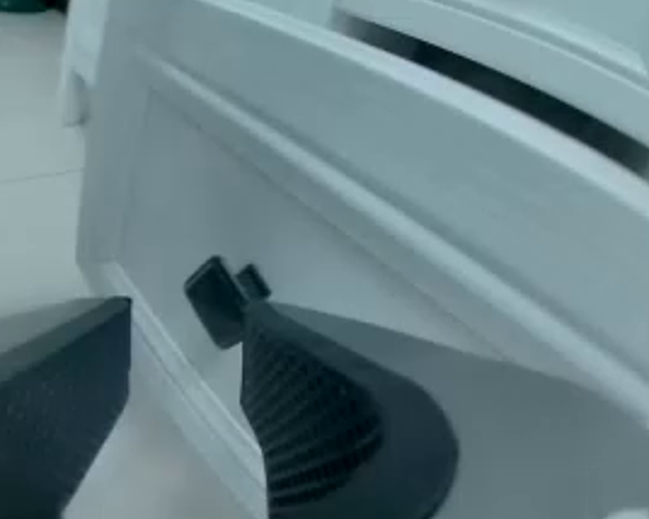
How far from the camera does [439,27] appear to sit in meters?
0.262

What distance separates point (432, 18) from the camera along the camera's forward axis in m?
0.261

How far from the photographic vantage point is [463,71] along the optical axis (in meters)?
0.275

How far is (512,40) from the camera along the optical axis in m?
0.241

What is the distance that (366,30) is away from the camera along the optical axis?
0.294 m

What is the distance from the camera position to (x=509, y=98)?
10.37 inches

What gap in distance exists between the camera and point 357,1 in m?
0.283
